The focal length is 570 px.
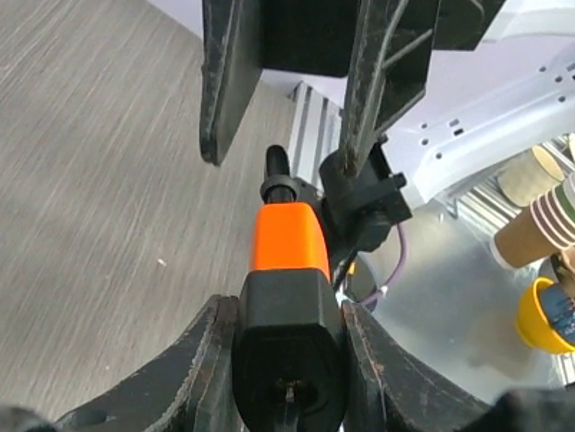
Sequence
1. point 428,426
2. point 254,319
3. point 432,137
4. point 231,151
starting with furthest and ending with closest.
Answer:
point 231,151, point 432,137, point 254,319, point 428,426

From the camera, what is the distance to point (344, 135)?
16.6cm

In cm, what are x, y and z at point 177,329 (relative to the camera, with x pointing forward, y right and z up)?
(46.2, -9.0, -9.3)

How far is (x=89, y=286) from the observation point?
0.437m

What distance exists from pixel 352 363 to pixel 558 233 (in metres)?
0.780

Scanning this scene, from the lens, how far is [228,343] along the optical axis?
0.109 metres

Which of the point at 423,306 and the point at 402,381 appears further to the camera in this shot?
the point at 423,306

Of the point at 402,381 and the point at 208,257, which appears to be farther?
the point at 208,257

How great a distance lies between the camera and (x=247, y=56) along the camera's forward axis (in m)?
0.193

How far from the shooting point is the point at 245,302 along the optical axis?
11.2cm

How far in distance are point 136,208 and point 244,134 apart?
20.3 centimetres

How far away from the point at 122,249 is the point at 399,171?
0.246 metres

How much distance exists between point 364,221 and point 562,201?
1.392ft

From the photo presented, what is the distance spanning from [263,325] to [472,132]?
16.50 inches

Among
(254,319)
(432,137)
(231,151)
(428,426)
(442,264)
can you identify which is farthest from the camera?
(442,264)

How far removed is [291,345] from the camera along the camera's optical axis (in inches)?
4.13

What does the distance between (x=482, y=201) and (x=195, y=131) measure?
1.855ft

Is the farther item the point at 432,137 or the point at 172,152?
the point at 172,152

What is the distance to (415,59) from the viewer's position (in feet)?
0.693

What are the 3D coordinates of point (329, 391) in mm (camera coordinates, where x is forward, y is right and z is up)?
(109, 8, -34)

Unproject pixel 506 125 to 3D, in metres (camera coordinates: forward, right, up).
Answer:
(0.469, 0.184, 0.076)

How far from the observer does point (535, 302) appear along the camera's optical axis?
0.745 metres

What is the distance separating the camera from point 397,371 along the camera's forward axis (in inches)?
3.58
